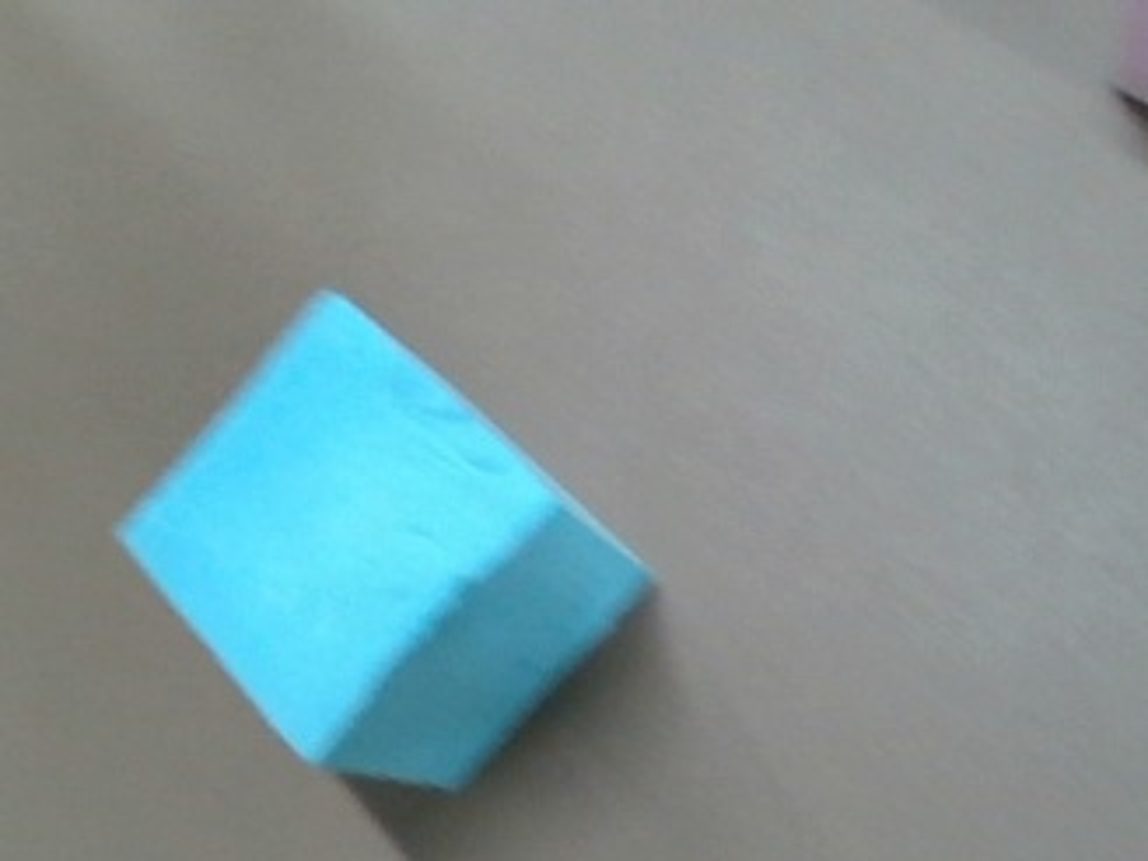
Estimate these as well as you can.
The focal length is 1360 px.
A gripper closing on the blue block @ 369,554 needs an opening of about 8.1 centimeters.
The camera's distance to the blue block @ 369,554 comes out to 22.9 centimeters.
